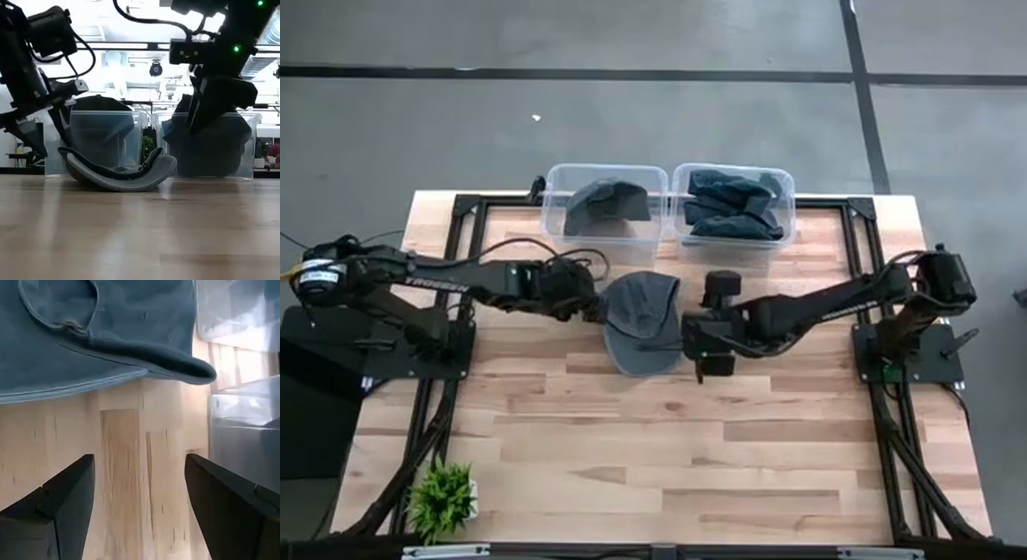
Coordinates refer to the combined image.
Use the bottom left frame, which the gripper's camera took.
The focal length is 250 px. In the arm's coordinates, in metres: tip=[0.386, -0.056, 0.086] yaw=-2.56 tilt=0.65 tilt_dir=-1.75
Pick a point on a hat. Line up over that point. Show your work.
Hat: at (47, 334)
Going straight down, the gripper lands at: (77, 454)
Offset right in the picture: about -0.031 m
Offset up in the picture: about 0.079 m
Picture right, in the arm's axes = (cos(yaw), sin(yaw)) = (cos(-2.56), sin(-2.56)) = (-0.836, -0.549)
Picture up, in the arm's axes = (-sin(yaw), cos(yaw)) = (0.549, -0.836)
Move = offset right * picture right + offset up * picture up = -0.031 * (-0.836, -0.549) + 0.079 * (0.549, -0.836) = (0.069, -0.049) m
Goal = tip + move = (0.386, -0.056) + (0.069, -0.049) = (0.455, -0.105) m
Length of the move = sqrt(0.069^2 + (-0.049)^2) = 0.085 m
Lined up before the move (within 0.02 m)? 0.085 >= 0.02, so no
